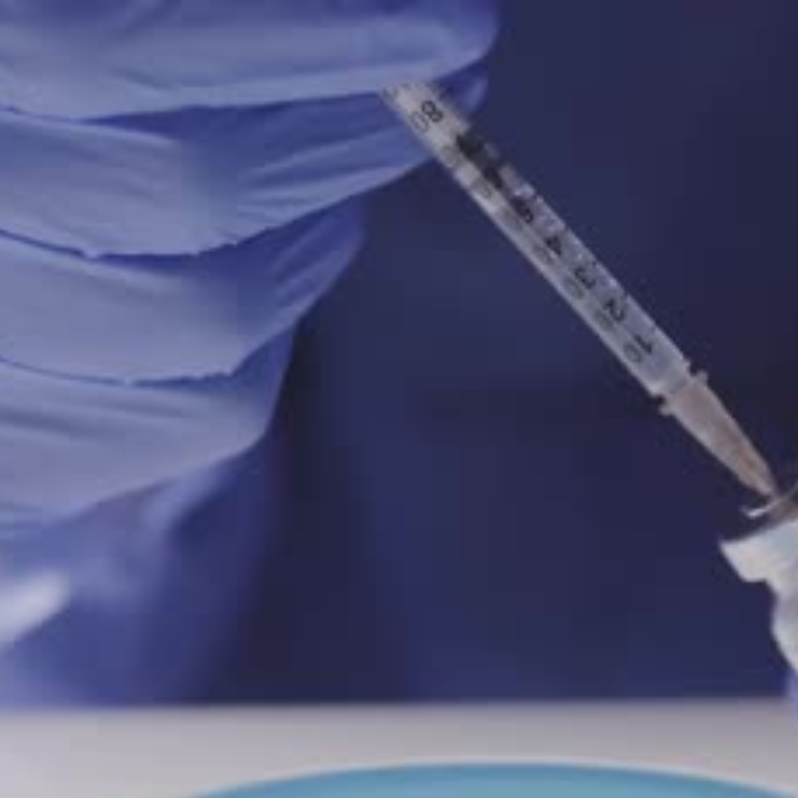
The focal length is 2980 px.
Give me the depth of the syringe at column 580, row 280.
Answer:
40 cm from the camera.
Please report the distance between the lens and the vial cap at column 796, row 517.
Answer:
It's roughly 36 cm from the lens.
